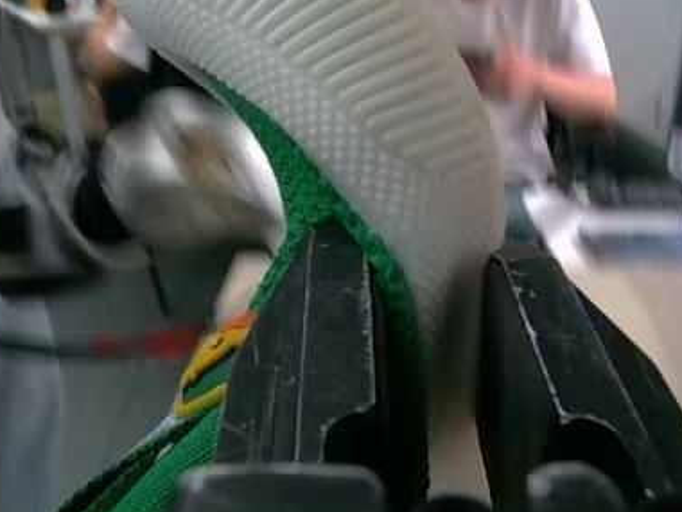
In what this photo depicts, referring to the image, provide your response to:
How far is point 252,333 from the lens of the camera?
0.07 metres

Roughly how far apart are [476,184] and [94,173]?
35.0cm

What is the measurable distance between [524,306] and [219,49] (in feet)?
0.15

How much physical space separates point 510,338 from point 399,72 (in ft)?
0.10

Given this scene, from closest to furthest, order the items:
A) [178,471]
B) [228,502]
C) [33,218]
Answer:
1. [228,502]
2. [178,471]
3. [33,218]

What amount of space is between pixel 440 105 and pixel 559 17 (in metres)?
1.18

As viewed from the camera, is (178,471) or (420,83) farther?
(178,471)

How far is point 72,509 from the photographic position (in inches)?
5.41

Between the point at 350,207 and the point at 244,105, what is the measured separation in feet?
0.07

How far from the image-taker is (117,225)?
38.8 centimetres

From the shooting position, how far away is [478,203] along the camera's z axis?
0.08 m

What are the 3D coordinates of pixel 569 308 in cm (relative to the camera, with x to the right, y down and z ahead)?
(2.4, 0.5, 7.3)

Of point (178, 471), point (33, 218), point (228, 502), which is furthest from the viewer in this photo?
point (33, 218)

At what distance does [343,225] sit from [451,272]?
0.044ft

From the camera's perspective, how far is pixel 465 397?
3.32 inches

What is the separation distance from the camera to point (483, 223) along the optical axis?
8.0 centimetres

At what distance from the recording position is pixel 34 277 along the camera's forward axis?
41.2 cm

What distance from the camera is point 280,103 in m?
0.08

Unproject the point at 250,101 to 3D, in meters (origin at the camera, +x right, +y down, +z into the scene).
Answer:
(-0.011, -0.019, 0.085)

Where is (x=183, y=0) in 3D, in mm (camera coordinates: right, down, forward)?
(-19, -30, 83)

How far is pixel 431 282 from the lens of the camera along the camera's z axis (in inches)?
3.08

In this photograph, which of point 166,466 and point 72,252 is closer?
point 166,466

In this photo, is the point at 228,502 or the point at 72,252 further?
the point at 72,252
